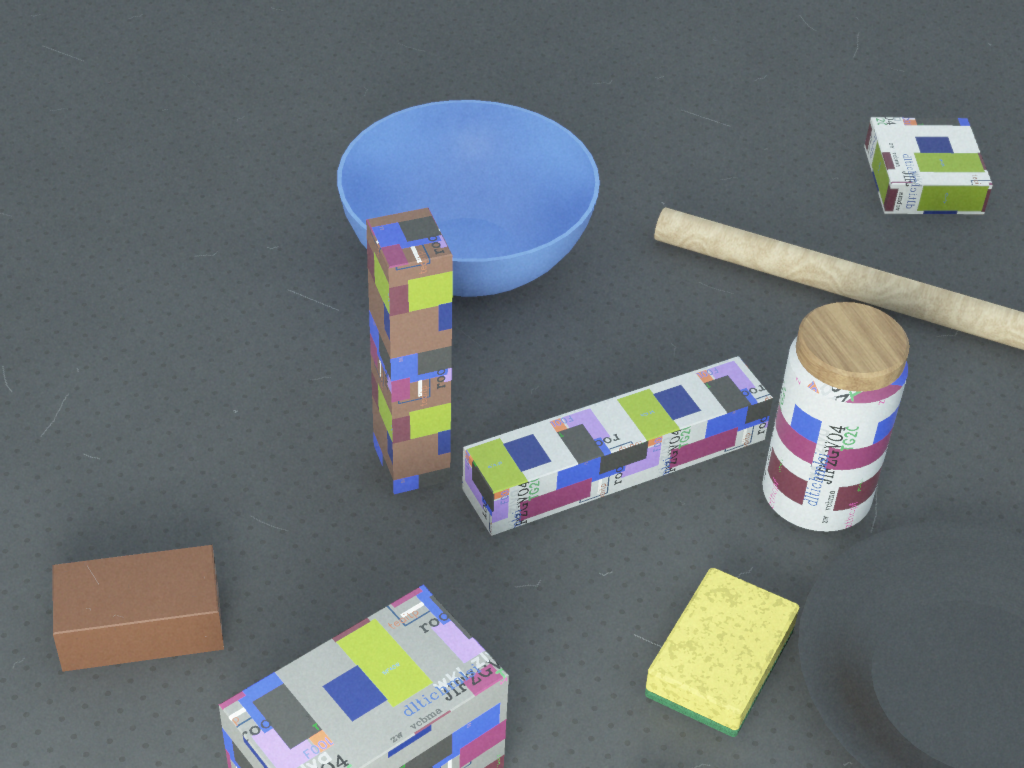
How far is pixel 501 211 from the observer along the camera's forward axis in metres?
1.261

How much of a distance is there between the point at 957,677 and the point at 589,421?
269 millimetres

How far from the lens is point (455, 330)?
1.177 metres

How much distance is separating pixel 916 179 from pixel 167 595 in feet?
2.135

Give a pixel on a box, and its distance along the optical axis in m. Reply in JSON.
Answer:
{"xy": [614, 444], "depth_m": 1.048}

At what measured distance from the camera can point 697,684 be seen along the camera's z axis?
3.083 feet

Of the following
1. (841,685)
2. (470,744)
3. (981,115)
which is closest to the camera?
(470,744)

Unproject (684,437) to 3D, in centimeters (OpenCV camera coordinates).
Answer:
(10.9, 3.4, 106.8)

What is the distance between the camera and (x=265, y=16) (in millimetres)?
1451

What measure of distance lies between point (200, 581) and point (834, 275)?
0.508m

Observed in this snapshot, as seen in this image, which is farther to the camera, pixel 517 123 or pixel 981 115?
pixel 981 115

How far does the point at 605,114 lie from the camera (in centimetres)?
136.6

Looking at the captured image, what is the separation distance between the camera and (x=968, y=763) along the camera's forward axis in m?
0.934

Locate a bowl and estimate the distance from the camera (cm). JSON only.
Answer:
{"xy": [476, 186], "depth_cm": 126.7}

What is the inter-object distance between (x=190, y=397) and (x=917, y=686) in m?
0.501

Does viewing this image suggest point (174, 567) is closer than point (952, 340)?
Yes

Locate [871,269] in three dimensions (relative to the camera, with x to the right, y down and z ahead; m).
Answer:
(0.256, -0.082, 1.200)

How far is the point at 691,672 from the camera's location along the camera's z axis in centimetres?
94.5

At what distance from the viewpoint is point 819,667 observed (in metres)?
0.957
